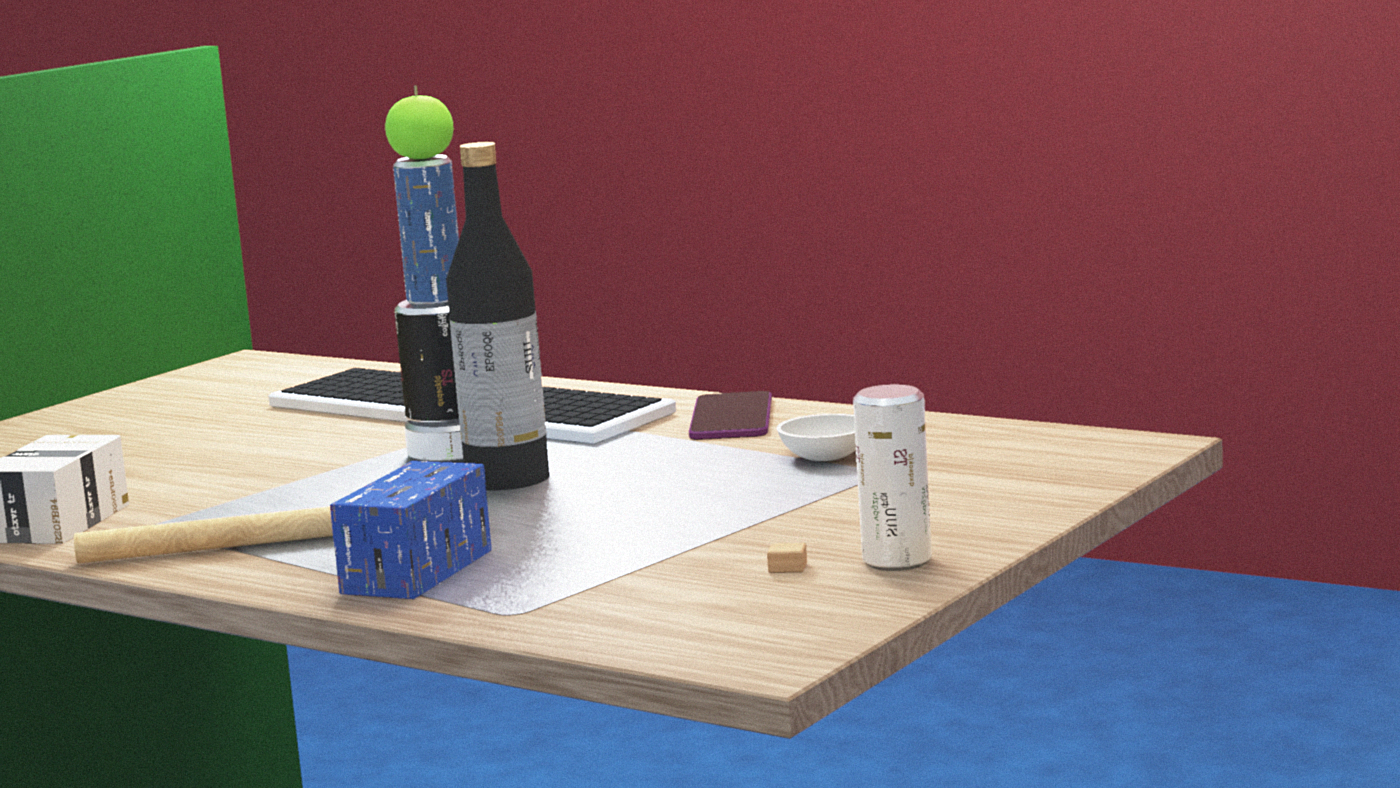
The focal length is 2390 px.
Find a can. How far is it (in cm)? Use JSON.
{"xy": [892, 477], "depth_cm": 178.3}
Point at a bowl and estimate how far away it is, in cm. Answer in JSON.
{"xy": [819, 436], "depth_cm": 210.0}
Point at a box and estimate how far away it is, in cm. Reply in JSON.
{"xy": [60, 488], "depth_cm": 203.5}
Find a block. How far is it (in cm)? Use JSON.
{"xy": [787, 557], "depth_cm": 181.5}
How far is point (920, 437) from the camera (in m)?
1.79
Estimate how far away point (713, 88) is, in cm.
457.5
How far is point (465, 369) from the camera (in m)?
2.09
